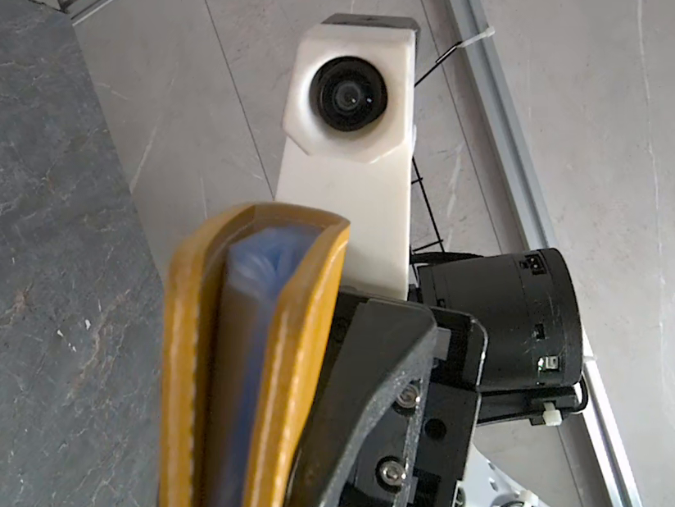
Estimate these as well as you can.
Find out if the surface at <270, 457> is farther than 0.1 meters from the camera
No
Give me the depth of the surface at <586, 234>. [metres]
0.705 meters
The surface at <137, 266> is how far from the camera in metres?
0.706 meters
